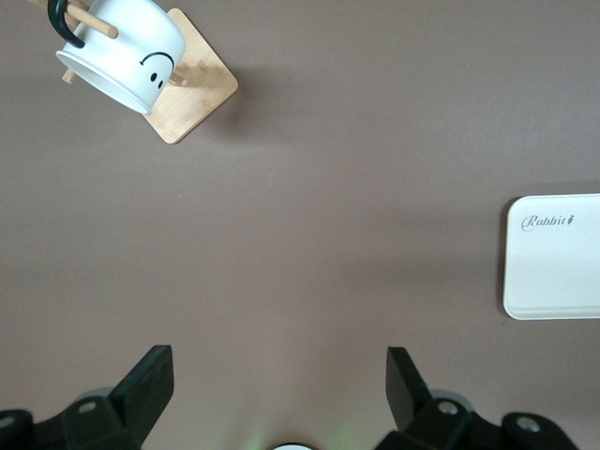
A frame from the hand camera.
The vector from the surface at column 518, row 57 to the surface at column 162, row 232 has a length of 67.3 centimetres.
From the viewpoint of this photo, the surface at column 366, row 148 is 62.0 centimetres away.
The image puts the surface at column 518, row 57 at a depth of 58.6 centimetres.
